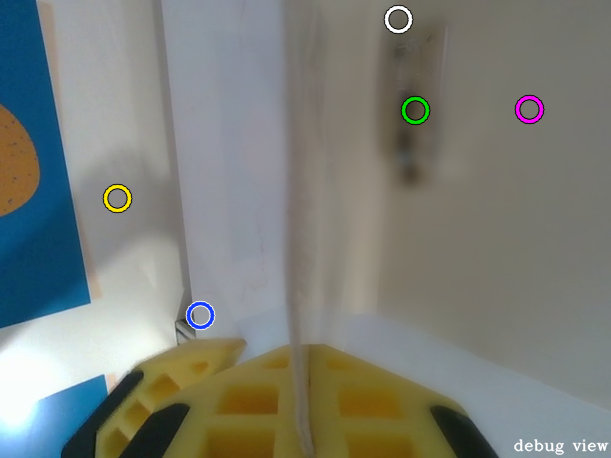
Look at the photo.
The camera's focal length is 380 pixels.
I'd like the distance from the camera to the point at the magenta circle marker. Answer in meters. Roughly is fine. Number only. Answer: 0.20
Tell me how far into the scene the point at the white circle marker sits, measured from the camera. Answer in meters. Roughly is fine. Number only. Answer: 0.24
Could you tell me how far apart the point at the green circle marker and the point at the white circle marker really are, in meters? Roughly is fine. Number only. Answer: 0.06
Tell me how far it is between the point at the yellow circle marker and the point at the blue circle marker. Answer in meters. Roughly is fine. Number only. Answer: 0.22
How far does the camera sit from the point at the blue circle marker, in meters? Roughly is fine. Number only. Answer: 0.58
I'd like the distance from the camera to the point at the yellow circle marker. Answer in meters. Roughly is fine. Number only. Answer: 0.57
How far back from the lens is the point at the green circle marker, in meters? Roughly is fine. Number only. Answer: 0.25
